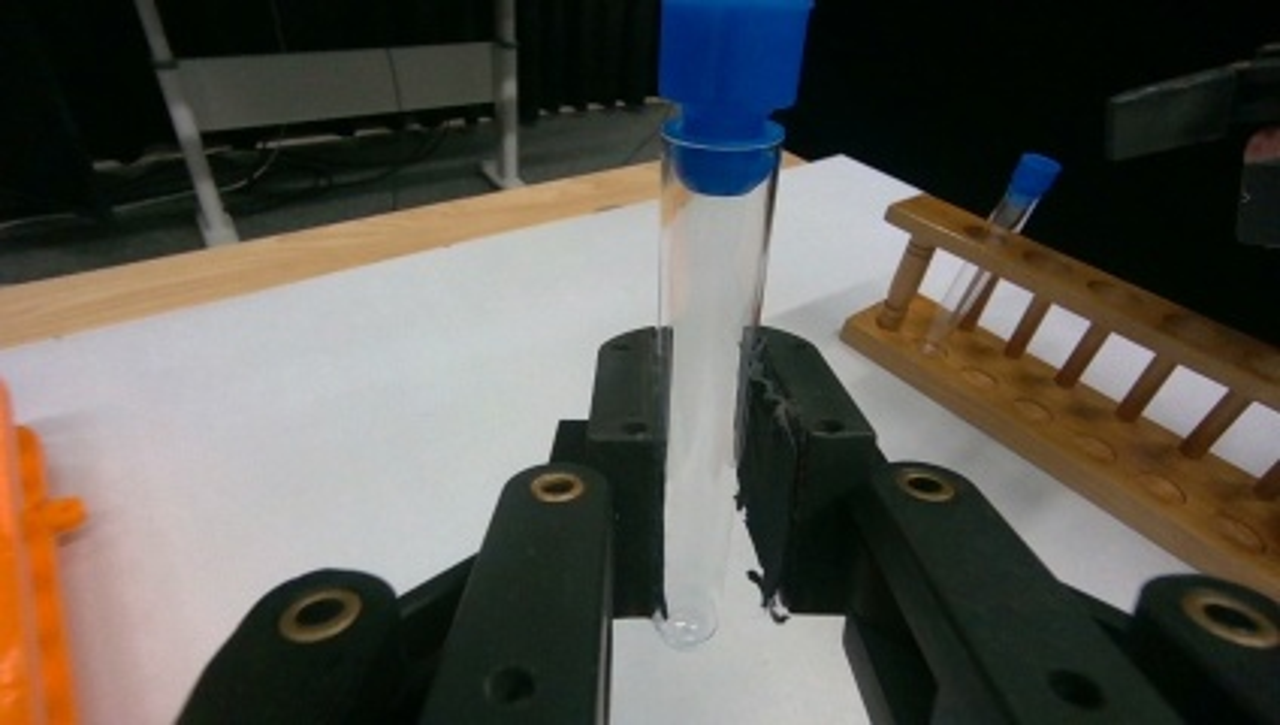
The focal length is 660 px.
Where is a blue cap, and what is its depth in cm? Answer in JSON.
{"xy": [732, 40], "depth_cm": 5.7}
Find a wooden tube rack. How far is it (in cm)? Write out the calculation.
Pixel: (1203, 505)
Opposite edges: (1052, 474), (1135, 289)
Apparent size = √((1135 − 1052)² + (474 − 289)²) = 203 px
Physical size ≈ 9.1 cm
Depth = focal length × physical size / apparent size = 660 × 9.1 / 203 = 29.6 cm
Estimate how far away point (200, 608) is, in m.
0.217
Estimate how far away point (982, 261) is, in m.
0.304
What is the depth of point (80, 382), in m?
0.291
